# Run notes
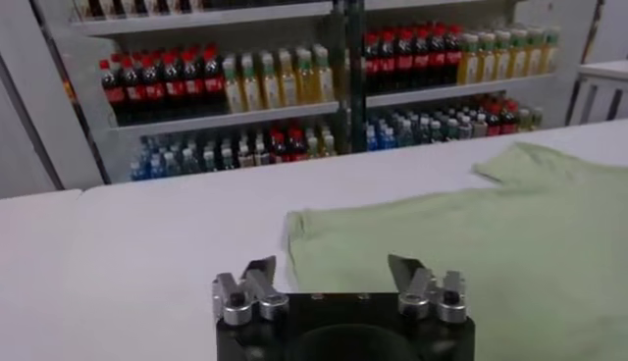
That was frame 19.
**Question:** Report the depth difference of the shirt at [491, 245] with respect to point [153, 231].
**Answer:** -8.3 cm

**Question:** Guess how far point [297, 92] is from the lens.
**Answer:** 129.6 cm

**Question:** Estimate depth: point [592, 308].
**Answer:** 29.3 cm

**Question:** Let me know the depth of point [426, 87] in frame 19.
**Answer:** 136.7 cm

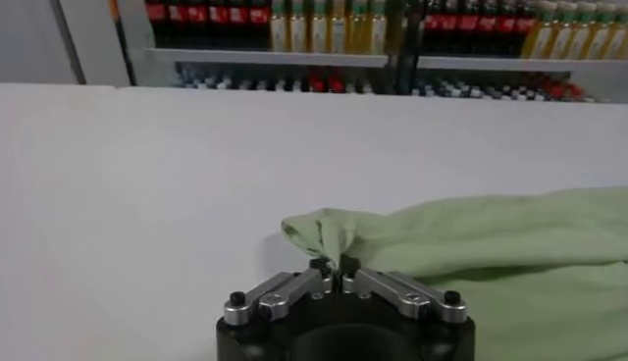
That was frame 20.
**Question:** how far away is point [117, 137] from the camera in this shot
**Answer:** 40.4 cm

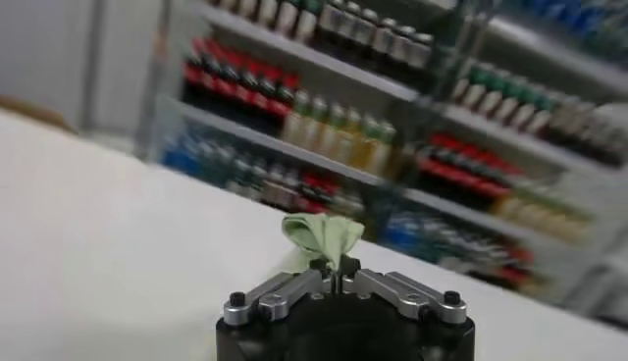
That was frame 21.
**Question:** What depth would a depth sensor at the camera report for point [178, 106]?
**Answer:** 123.1 cm

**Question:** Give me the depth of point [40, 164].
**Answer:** 46.9 cm

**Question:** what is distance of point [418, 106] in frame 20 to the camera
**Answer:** 52.8 cm

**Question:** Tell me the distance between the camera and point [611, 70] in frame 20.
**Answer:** 126.0 cm

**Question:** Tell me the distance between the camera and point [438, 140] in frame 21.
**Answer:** 131.0 cm

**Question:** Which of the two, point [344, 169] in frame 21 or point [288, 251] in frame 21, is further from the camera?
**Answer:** Point [344, 169] in frame 21

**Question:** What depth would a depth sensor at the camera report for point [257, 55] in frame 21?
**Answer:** 144.6 cm

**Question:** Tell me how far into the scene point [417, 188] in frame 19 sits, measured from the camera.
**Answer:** 51.3 cm

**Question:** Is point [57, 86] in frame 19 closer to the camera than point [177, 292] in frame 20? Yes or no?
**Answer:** No

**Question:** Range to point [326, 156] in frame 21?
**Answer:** 131.7 cm

